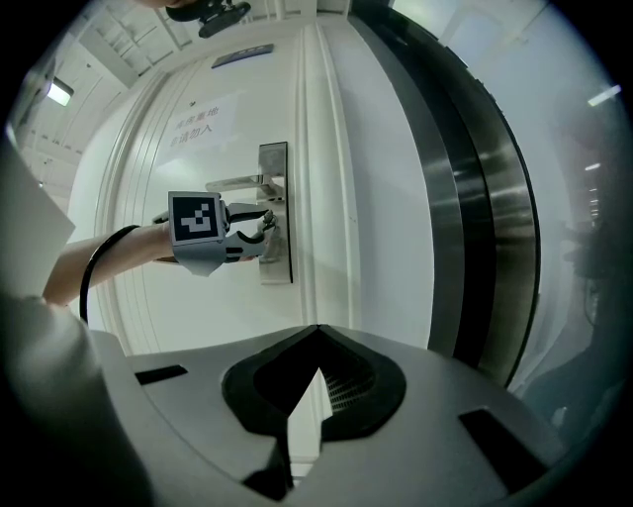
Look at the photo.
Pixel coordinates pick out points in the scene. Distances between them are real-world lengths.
The estimated distance from the point at <215, 277> to the point at <337, 259> is 28.2 cm.
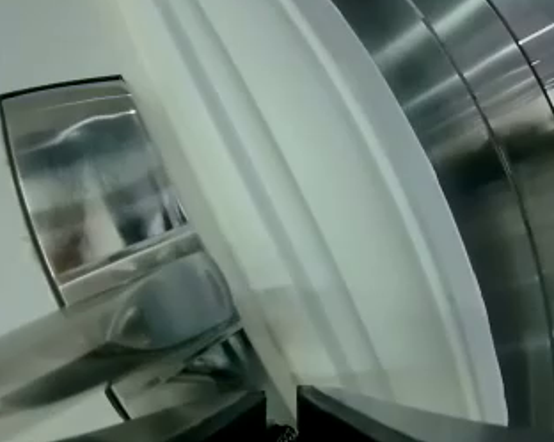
The estimated distance from the point at <462, 190> to the point at <430, 121> is 9.4 cm.
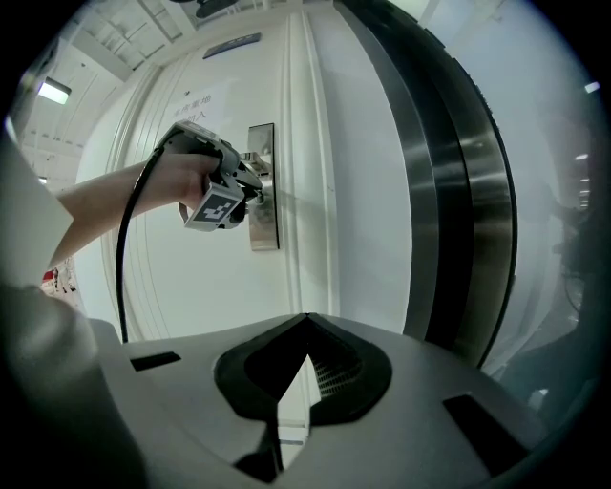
The estimated distance from the point at <405, 268> to the point at <221, 313> is 49.5 cm.
